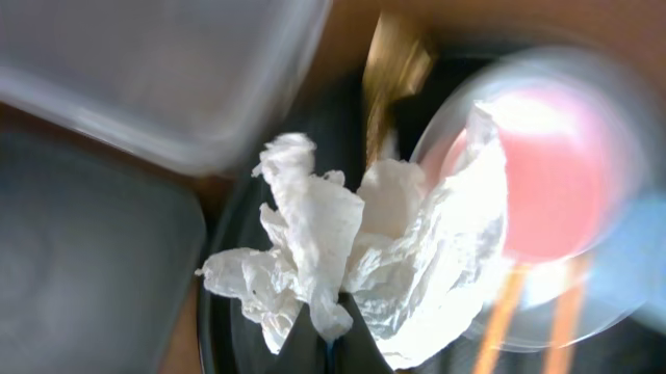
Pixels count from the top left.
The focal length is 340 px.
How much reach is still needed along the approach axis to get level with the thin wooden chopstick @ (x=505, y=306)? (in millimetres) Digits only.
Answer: 105
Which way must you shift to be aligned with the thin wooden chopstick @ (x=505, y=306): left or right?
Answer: right
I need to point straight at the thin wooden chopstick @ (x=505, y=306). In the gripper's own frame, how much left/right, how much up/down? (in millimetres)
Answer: 121 right, 107 down
